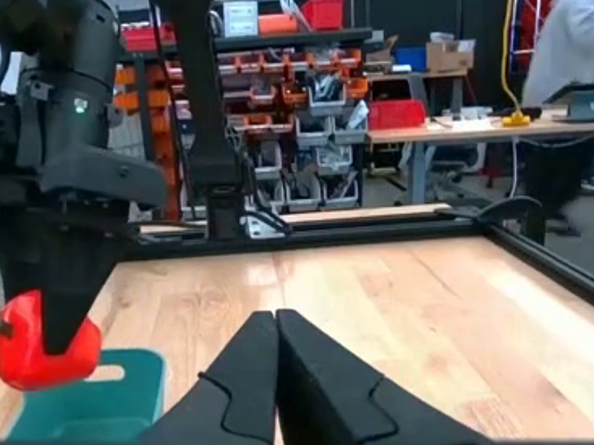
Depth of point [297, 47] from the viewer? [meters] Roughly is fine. 2.22 meters.
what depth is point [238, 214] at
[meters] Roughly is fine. 0.74 meters from the camera.
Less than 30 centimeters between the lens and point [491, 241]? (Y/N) N
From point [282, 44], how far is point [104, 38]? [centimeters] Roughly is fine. 197 centimeters
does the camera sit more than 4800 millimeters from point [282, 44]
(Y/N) N
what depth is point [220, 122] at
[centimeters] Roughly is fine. Roughly 66 centimeters from the viewpoint.
